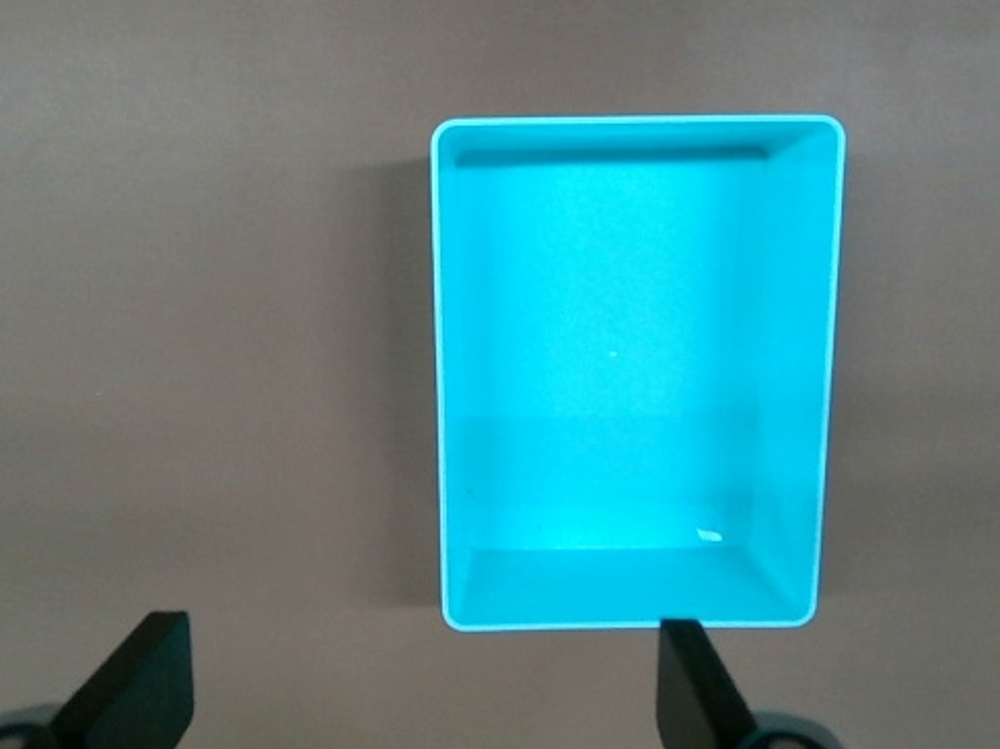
Tell me the gap between the fingertips and the teal bin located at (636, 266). In m, please. A rough figure will do. Just the number.
0.43
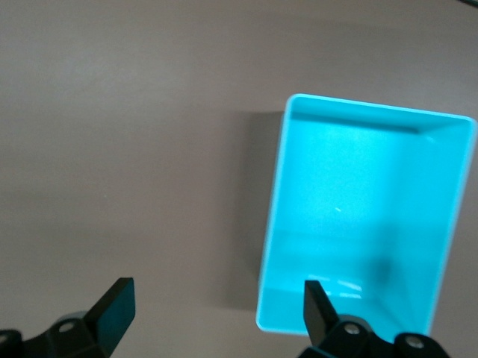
Tell me the gap between the fingertips and the teal bin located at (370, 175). In m, please. A rough figure will do. Just the number.
0.34
